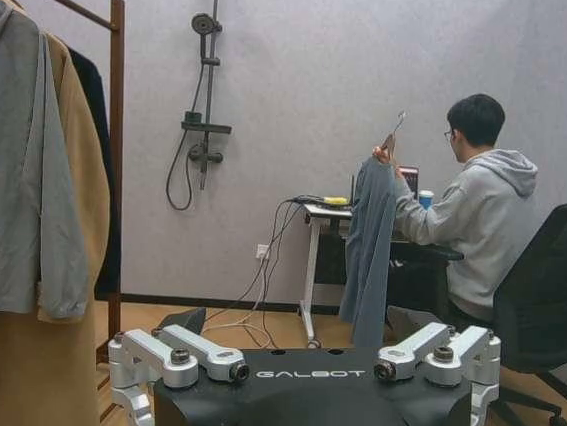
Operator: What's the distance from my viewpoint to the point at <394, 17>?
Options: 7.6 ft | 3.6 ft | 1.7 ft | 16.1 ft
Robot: 7.6 ft
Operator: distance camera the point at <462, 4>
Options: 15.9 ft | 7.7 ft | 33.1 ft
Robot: 7.7 ft
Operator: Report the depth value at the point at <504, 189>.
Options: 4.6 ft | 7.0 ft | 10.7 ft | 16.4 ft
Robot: 4.6 ft
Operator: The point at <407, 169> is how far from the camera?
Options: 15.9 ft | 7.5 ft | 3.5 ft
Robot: 7.5 ft
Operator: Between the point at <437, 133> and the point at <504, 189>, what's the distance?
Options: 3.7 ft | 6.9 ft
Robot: 3.7 ft
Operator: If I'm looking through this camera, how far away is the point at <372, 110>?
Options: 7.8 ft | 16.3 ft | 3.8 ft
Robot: 7.8 ft
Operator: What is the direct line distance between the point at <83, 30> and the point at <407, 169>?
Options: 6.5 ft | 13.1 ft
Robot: 6.5 ft
